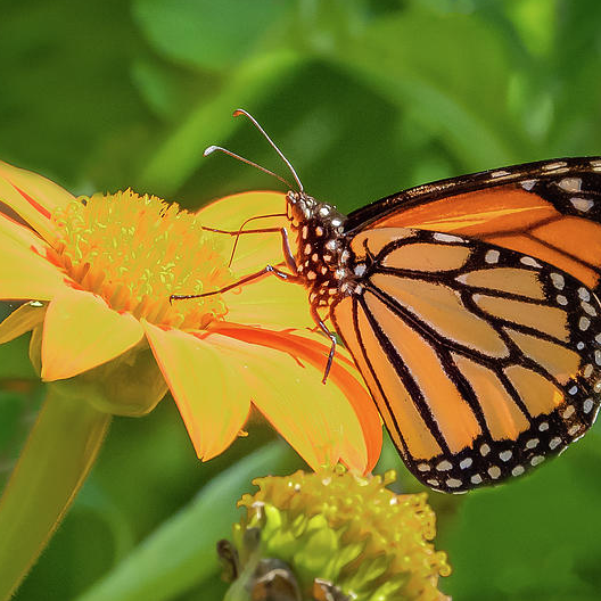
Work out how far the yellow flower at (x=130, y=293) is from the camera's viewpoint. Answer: 7 in
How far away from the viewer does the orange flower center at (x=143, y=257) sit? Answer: 7 in
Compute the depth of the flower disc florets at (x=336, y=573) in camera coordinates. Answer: 7 in
